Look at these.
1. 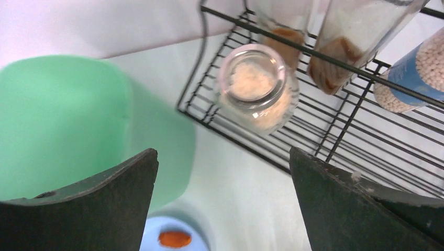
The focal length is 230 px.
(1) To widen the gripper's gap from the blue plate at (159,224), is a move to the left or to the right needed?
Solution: Right.
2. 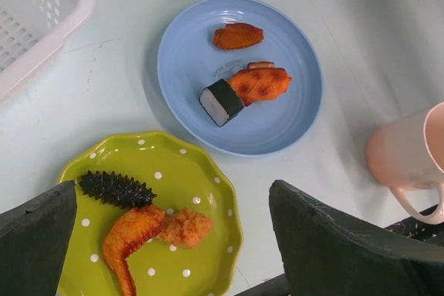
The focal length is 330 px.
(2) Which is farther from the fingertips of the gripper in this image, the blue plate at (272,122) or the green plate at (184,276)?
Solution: The blue plate.
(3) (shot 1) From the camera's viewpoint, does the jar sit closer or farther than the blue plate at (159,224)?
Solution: Closer.
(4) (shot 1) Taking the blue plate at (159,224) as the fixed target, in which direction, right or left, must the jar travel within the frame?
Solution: Left.
